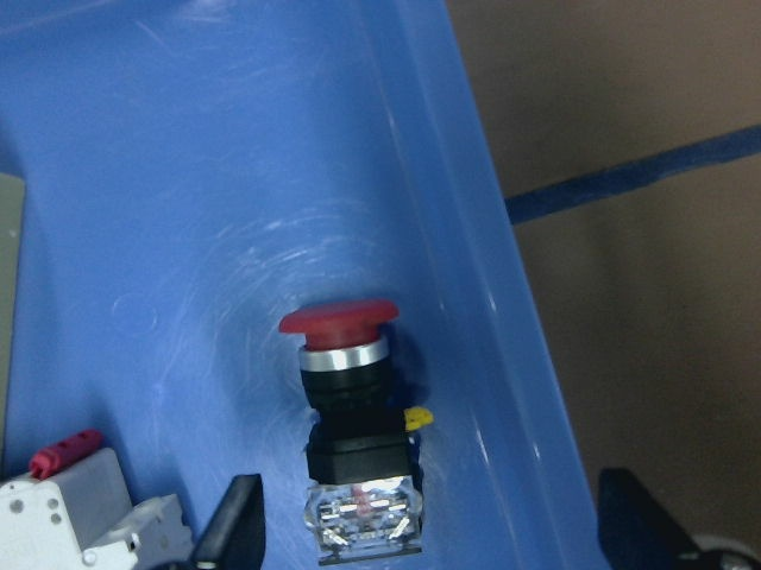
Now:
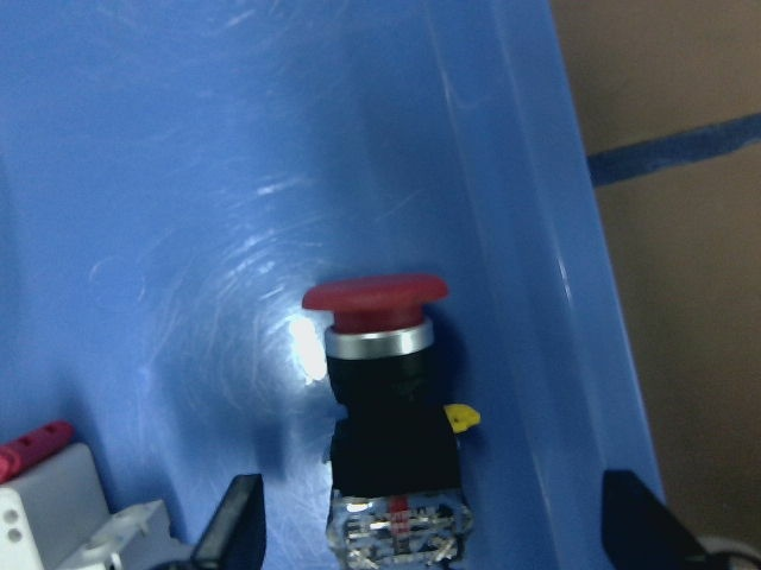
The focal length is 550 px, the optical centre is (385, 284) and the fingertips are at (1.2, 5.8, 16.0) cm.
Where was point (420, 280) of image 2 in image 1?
[374, 306]
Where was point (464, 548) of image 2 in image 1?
[422, 524]
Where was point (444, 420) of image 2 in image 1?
[397, 419]
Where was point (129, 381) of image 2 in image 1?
[145, 395]
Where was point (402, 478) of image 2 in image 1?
[364, 468]
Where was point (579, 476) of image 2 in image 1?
[520, 464]
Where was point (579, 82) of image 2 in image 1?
[510, 131]
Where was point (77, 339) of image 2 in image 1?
[103, 361]
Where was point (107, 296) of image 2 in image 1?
[126, 325]
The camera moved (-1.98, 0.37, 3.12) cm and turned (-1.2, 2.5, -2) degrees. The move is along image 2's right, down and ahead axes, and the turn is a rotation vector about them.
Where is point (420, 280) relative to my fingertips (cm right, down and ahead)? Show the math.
Match in image 1: (374, 306)
Lens distortion: small
Without the rotation = (374, 306) rotated by (1.2, -2.5, 2) degrees = (349, 294)
Disparity in x = 349 - 420 = -71 px
Pixels from centre = 349 - 385 = -36 px
Depth = (focal length * move right - pixels from centre * move ahead) / disparity = (550 * (-1.98) - (-36) * 3.12) / (-71) = (-1089 - (-112.32)) / (-71) = -976.68 / (-71) = 13.8 cm
Right of the camera = (x - centre x) * depth / focal length = (420 - 385) * 13.8 / 550 = 0.9 cm
Down from the camera = (y - centre y) * depth / focal length = (280 - 284) * 13.8 / 550 = -0.1 cm
Offset = (right, down, depth) - fingertips = (0.9, -0.1, 13.8) - (1.2, 5.8, 16.0) = (-0.3, -5.9, -2.2) cm
Between the fingers? no
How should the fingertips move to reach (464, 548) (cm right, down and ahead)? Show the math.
Match in image 1: (422, 524)
Lens distortion: small
Without the rotation = (422, 524) rotated by (1.2, -2.5, 2) degrees = (390, 511)
Disparity in x = 390 - 464 = -74 px
Pixels from centre = 390 - 385 = 5 px
Depth = (focal length * move right - pixels from centre * move ahead) / disparity = (550 * (-1.98) - 5 * 3.12) / (-74) = (-1089 - 15.6) / (-74) = -1104.6 / (-74) = 14.9 cm
Right of the camera = (x - centre x) * depth / focal length = (464 - 385) * 14.9 / 550 = 2.1 cm
Down from the camera = (y - centre y) * depth / focal length = (548 - 284) * 14.9 / 550 = 7.2 cm
Offset = (right, down, depth) - fingertips = (2.1, 7.2, 14.9) - (1.2, 5.8, 16.0) = (0.9, 1.4, -1.1) cm
Between the fingers? maybe
